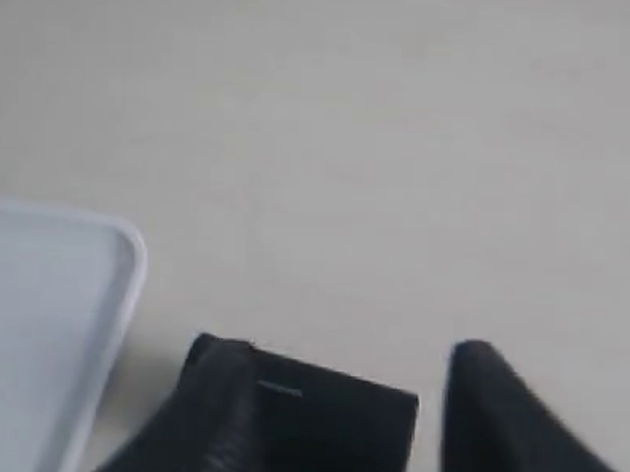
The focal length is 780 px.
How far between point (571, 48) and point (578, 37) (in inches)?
0.42

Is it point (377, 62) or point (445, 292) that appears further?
point (377, 62)

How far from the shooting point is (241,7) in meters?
0.515

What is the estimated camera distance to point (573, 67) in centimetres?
47.3

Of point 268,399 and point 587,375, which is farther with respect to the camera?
point 587,375

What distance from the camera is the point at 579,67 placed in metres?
0.472

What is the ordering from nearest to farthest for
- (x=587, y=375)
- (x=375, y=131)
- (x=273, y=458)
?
(x=273, y=458), (x=587, y=375), (x=375, y=131)

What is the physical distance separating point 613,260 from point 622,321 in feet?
0.112

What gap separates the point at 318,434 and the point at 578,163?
0.750 feet

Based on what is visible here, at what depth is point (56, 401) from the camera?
388 millimetres

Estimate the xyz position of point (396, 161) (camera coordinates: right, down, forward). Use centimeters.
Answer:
(4.6, -4.2, 44.5)

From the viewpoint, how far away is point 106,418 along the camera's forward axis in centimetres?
38.2

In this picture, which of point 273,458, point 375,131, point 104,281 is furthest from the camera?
point 375,131

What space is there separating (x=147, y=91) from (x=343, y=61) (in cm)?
12.2

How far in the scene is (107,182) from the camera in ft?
1.477

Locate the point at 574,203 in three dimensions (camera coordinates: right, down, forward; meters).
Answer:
(0.142, -0.018, 0.425)

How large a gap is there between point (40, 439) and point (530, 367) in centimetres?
23.2

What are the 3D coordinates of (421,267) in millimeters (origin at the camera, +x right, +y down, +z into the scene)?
(56, 16, 411)

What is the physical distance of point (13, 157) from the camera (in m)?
0.463

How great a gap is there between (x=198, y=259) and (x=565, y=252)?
0.635ft

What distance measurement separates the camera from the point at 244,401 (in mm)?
99

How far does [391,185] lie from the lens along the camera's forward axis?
1.436 ft

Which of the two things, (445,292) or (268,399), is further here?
(445,292)
